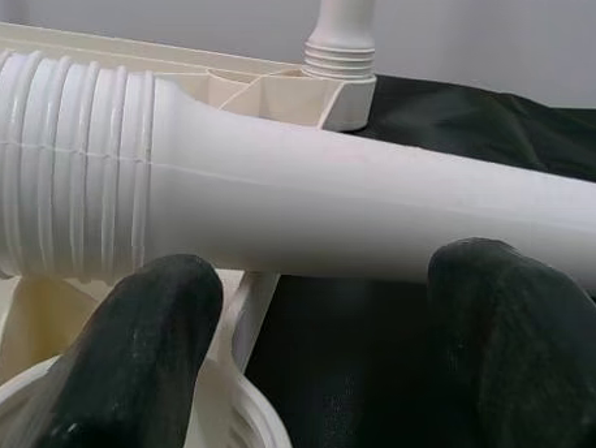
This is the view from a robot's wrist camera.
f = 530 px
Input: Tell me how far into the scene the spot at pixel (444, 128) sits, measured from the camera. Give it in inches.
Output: 14.5 in
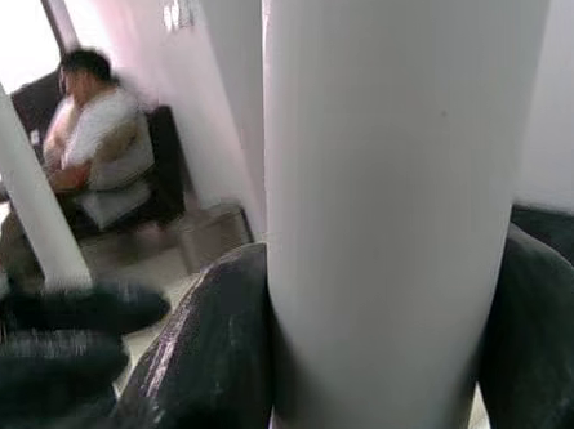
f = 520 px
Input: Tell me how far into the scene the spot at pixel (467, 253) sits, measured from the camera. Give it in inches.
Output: 2.5 in
